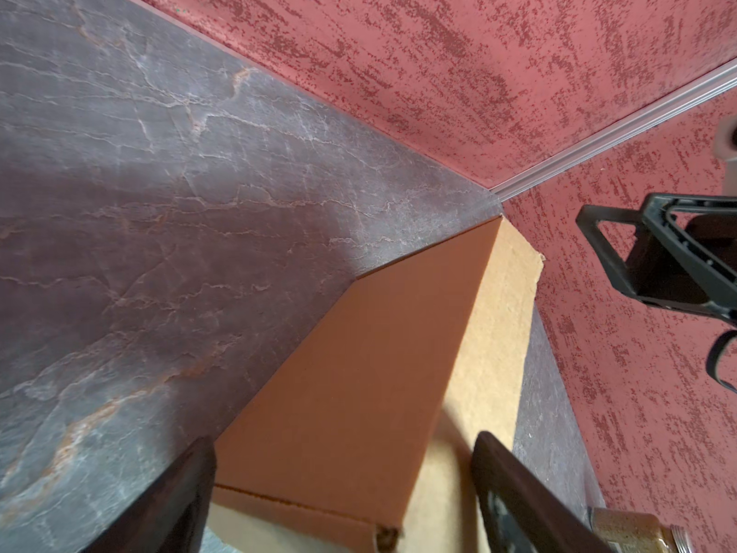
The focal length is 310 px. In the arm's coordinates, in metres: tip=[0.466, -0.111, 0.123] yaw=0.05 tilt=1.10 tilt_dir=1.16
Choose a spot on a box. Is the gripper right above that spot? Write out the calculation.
Box: at (399, 350)
Spot straight below the gripper: (230, 451)
Offset right in the image: about 0.043 m
Offset up in the image: about 0.038 m
Image right, in the arm's axes = (cos(yaw), sin(yaw)) = (cos(0.05), sin(0.05)) = (0.999, 0.050)
Image up, in the arm's axes = (-sin(yaw), cos(yaw)) = (-0.050, 0.999)
Move = offset right * image right + offset up * image up = 0.043 * (0.999, 0.050) + 0.038 * (-0.050, 0.999) = (0.041, 0.040) m
New position = tip + move = (0.466, -0.111) + (0.041, 0.040) = (0.507, -0.071) m
Length of the move = sqrt(0.041^2 + 0.040^2) = 0.057 m
Lined up (within 0.02 m)? 0.057 >= 0.02, so no
